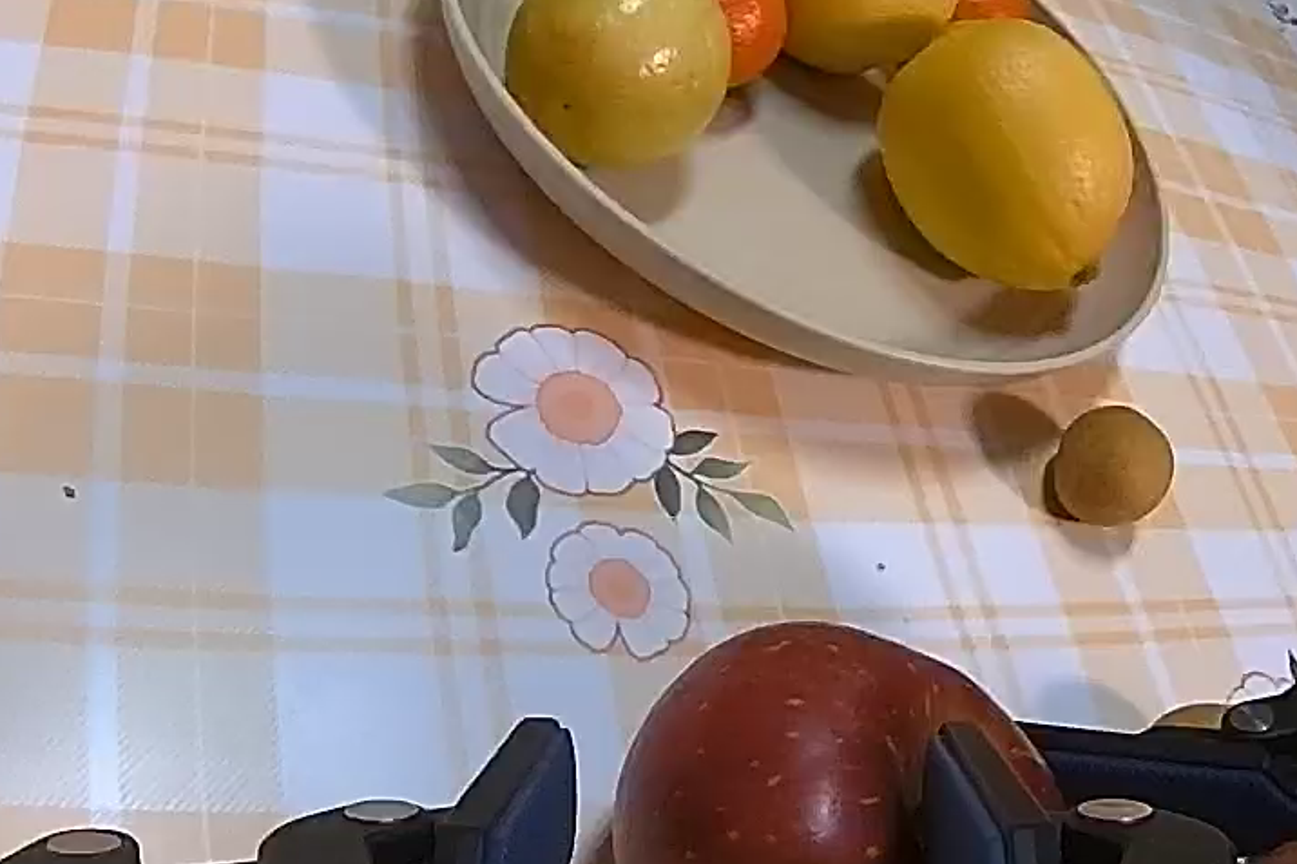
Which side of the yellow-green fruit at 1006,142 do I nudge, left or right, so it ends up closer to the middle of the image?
right

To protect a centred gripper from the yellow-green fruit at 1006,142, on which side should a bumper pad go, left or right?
right

